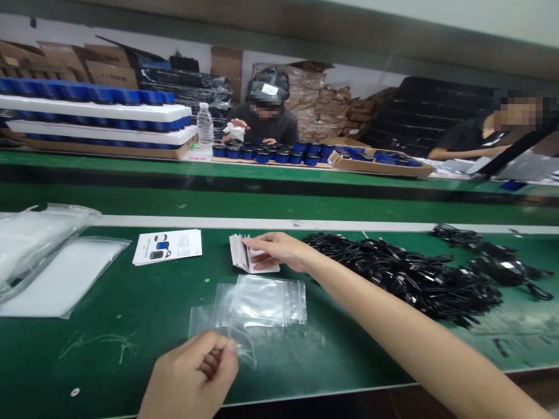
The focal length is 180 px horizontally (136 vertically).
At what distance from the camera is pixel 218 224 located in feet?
1.281

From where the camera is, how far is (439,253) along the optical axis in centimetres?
45.7

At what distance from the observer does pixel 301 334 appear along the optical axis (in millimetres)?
251

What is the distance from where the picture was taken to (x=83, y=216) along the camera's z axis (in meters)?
0.317

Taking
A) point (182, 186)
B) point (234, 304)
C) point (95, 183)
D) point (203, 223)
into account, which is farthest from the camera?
point (182, 186)

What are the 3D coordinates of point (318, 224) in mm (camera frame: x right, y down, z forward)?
(92, 49, 458)

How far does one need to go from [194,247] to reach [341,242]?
301 mm

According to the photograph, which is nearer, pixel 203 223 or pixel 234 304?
pixel 234 304

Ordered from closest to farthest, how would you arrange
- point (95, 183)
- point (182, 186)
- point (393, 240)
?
point (393, 240)
point (95, 183)
point (182, 186)

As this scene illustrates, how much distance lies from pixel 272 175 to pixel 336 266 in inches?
22.02

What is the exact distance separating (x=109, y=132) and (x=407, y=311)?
0.954 meters

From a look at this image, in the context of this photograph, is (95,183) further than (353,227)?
Yes

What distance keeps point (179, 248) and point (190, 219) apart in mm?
103

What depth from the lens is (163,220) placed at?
0.378m

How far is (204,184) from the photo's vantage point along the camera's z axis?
100.7 cm

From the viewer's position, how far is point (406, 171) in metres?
0.842

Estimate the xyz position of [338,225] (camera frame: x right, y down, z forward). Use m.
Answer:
(0.142, 0.052, 0.463)

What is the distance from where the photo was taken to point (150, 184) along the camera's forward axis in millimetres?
673

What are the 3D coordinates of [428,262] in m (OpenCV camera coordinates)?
(0.265, 0.125, 0.355)

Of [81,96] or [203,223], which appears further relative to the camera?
[81,96]

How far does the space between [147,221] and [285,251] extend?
0.312 m

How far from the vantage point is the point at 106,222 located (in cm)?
34.1

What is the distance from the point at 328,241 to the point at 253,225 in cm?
16.8
